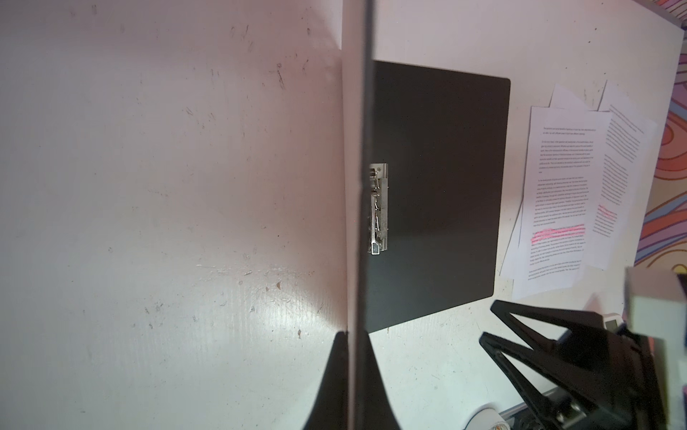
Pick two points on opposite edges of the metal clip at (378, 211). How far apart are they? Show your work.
Physical span ~ 10.3 cm
Edges: (378, 254), (379, 163)
Span in the image = sqrt((379 - 378)**2 + (254 - 163)**2) = 91 px
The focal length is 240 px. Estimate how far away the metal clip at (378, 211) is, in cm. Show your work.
Depth = focal length * physical span / span in the image = 240 * 10.3 / 91 = 27.2 cm
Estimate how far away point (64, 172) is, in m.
0.187
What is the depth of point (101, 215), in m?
0.199
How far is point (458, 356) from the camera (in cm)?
38.6
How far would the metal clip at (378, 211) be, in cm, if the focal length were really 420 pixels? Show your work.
Depth = focal length * physical span / span in the image = 420 * 10.3 / 91 = 47.5 cm
